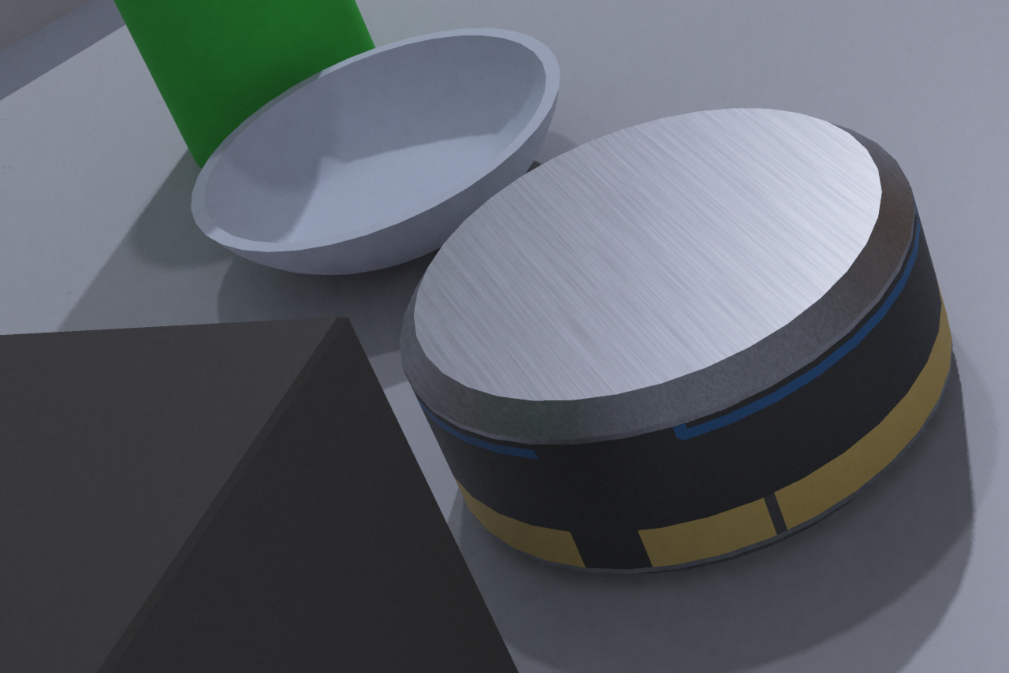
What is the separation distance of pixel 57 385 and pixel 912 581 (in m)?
0.123

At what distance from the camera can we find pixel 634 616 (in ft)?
1.005

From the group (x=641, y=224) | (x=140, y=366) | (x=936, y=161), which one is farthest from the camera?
(x=936, y=161)

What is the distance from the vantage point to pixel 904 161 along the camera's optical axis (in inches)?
15.01

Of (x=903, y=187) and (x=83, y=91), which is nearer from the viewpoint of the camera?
(x=903, y=187)

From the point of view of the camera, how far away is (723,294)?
0.303m

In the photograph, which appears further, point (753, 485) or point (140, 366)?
point (753, 485)

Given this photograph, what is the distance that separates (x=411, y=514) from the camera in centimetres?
26.0

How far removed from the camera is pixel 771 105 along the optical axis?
0.416m

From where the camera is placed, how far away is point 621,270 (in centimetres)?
31.8

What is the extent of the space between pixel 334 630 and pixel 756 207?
11.1 centimetres

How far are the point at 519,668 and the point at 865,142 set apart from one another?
0.100 meters

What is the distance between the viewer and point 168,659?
21.7 centimetres

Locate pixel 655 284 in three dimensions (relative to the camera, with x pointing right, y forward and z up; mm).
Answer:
(23, 312, 8)

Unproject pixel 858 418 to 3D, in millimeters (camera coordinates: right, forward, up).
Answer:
(52, 300, -12)

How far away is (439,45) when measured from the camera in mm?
448

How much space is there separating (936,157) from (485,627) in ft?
0.497
